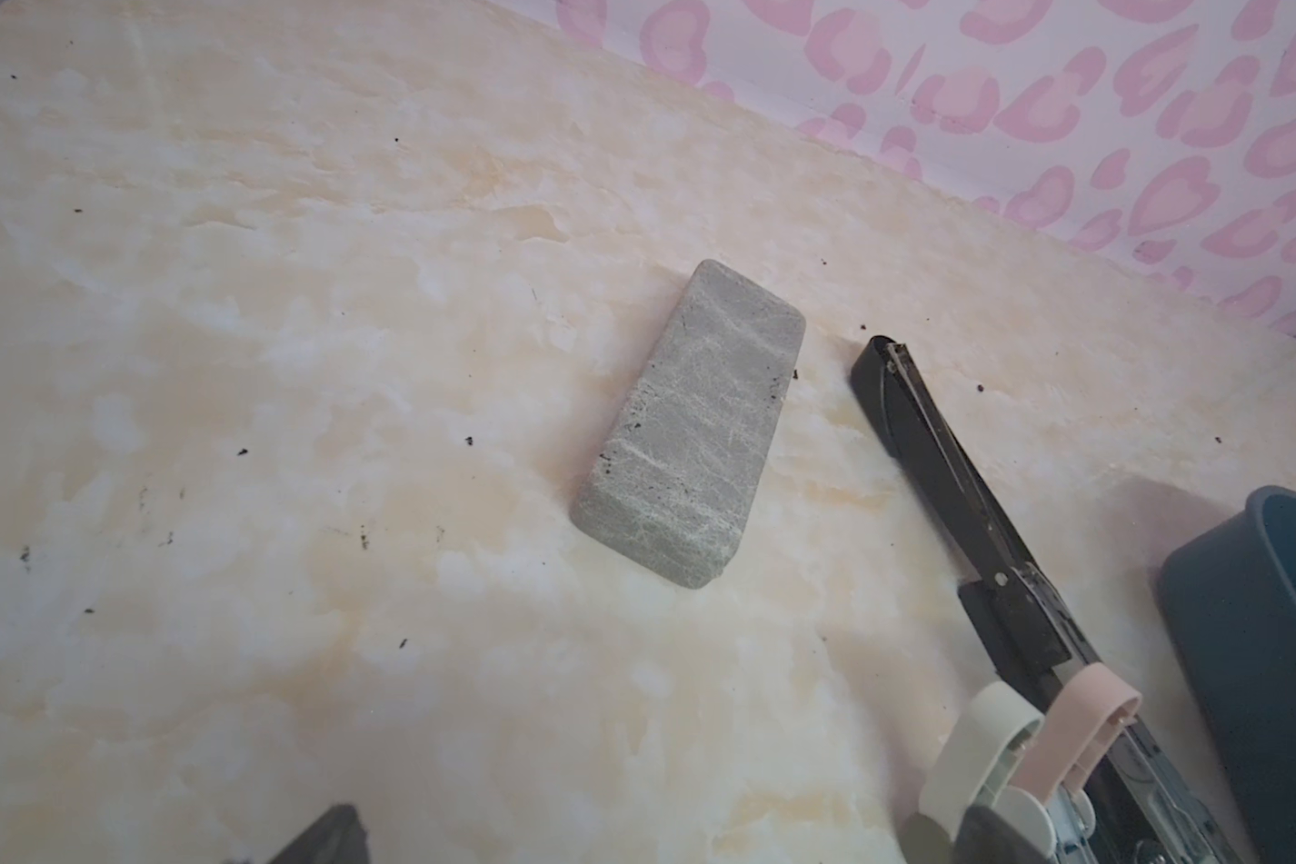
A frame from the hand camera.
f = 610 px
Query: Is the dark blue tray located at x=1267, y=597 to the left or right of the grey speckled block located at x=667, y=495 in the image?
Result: right
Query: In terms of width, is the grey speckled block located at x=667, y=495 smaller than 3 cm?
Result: No
